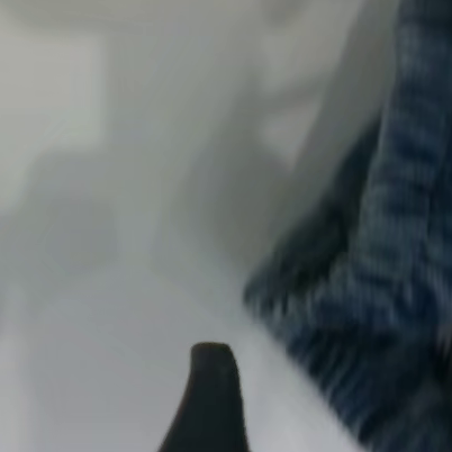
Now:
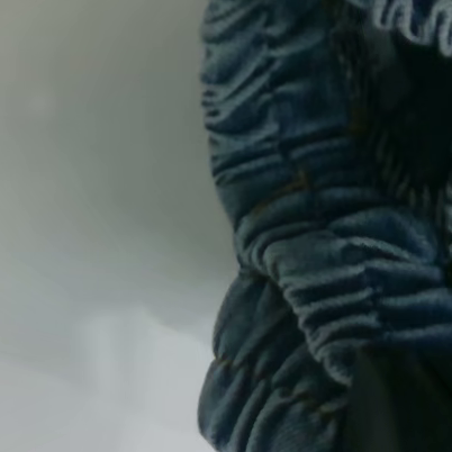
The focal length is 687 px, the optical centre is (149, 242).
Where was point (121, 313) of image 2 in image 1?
[271, 370]
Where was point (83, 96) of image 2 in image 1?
[304, 154]
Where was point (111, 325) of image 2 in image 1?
[257, 379]
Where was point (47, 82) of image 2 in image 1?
[275, 133]
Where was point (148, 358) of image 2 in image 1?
[282, 422]
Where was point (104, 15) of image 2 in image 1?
[347, 85]
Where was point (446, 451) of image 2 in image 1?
on the gripper
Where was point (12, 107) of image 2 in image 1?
[236, 147]
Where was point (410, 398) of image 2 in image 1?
on the gripper
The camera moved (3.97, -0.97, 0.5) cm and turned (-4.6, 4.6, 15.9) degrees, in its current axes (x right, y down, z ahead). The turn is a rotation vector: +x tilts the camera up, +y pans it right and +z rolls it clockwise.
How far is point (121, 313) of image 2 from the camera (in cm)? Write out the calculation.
In image 1: (271, 370)
Lens distortion: small
With the camera's turn undone = (271, 370) rotated by (4.6, -4.6, -15.9) degrees = (237, 283)
Shift in x = 237 - 121 = 116 px
Pixels from centre = 237 - 149 = 88 px
Depth = (focal length · move right - pixels from centre · move ahead) / shift = (687 · 3.97 - 88 · 0.5) / 116 = (2727.39 - 44) / 116 = 2683.39 / 116 = 23.1 cm
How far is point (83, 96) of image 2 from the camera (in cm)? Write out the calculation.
In image 1: (304, 154)
Lens distortion: small
With the camera's turn undone = (304, 154) rotated by (4.6, -4.6, -15.9) degrees = (212, 68)
Shift in x = 212 - 83 = 129 px
Pixels from centre = 212 - 149 = 63 px
Depth = (focal length · move right - pixels from centre · move ahead) / shift = (687 · 3.97 - 63 · 0.5) / 129 = (2727.39 - 31.5) / 129 = 2695.89 / 129 = 20.9 cm
